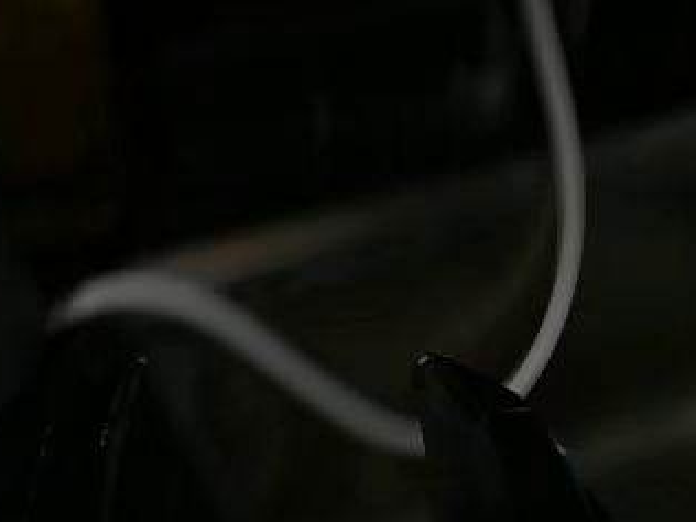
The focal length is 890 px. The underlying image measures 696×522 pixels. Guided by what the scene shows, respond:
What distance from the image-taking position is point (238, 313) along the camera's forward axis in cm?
41.2

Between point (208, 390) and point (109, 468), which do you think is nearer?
point (109, 468)

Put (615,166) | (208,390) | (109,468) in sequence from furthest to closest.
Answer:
(615,166), (208,390), (109,468)

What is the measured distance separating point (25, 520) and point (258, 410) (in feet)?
1.131

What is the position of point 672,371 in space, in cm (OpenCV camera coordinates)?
(19.7, 6.9, 56.9)

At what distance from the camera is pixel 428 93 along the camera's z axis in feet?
1.701

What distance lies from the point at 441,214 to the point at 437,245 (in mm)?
16

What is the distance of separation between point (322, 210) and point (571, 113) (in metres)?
0.139

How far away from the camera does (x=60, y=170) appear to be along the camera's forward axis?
405 mm

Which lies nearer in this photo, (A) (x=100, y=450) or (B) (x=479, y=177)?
(A) (x=100, y=450)

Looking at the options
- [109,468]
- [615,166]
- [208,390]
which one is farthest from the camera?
[615,166]

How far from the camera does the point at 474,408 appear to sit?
9.5 centimetres

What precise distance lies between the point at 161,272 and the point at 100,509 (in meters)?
0.334

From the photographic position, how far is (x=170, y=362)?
377mm

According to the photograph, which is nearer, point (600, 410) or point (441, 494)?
point (441, 494)

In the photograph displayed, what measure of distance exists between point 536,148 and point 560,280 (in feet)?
0.239

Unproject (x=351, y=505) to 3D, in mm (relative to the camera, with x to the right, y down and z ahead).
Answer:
(1, 133, 475)

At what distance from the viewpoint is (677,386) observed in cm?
57.0

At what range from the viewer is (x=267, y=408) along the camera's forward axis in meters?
0.416

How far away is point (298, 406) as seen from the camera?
0.426m

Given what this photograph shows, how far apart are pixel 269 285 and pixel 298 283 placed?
0.015 meters

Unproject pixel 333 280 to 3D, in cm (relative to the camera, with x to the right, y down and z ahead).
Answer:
(-0.8, 1.1, 44.0)

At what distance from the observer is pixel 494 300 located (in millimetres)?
496
